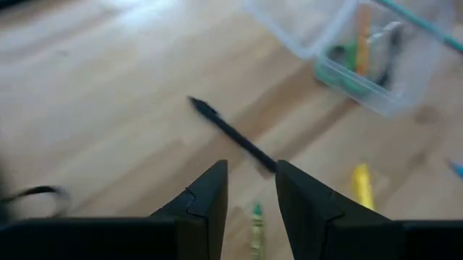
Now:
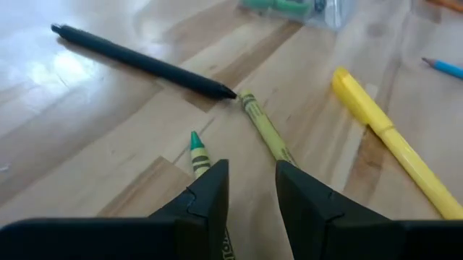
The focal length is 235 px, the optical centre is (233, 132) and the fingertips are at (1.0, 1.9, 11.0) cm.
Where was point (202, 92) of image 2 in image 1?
[266, 164]
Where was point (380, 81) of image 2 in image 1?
[393, 176]
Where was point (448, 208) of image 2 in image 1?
out of view
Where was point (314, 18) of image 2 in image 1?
[370, 100]
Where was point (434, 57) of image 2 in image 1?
[457, 161]
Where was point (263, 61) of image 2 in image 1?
[313, 141]
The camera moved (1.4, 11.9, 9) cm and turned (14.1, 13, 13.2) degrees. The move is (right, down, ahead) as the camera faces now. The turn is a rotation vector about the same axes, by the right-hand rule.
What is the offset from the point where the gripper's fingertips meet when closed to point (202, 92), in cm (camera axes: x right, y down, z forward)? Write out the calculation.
Match in image 1: (266, 164)
Lens distortion: small
Corrected for the turn = (266, 164) rotated by (-14.1, -13, -13.2) degrees = (227, 223)
Parallax in y = 223 - 92 = 131 px
Pixels from centre = 223 - 132 = 91 px
Depth = (focal length * move down - pixels from centre * move ahead) / parallax = (235 * 11.9 - 91 * 9) / 131 = (2796.5 - 819) / 131 = 1977.5 / 131 = 15.1 cm
Right of the camera = (x - centre x) * depth / focal length = (202 - 233) * 15.1 / 235 = -2.0 cm
Down from the camera = (y - centre y) * depth / focal length = (92 - 132) * 15.1 / 235 = -2.6 cm
Offset = (right, down, depth) - fingertips = (-2.0, -2.6, 15.1) - (1.0, 1.9, 11.0) = (-3.0, -4.5, 4.1) cm
Is that point where the fingertips would close? no
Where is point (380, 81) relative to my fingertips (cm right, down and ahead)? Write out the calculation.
Match in image 1: (393, 176)
Lens distortion: small
Corrected for the turn = (393, 176) rotated by (-14.1, -13, -13.2) degrees = (342, 199)
Parallax in y = 199 - 81 = 118 px
Pixels from centre = 199 - 132 = 67 px
Depth = (focal length * move down - pixels from centre * move ahead) / parallax = (235 * 11.9 - 67 * 9) / 118 = (2796.5 - 603) / 118 = 2193.5 / 118 = 18.6 cm
Right of the camera: about 11.8 cm
Down from the camera: about -4.0 cm
Offset = (right, down, depth) - fingertips = (11.8, -4.0, 18.6) - (1.0, 1.9, 11.0) = (10.8, -5.9, 7.6) cm
Is that point where the fingertips would close? no
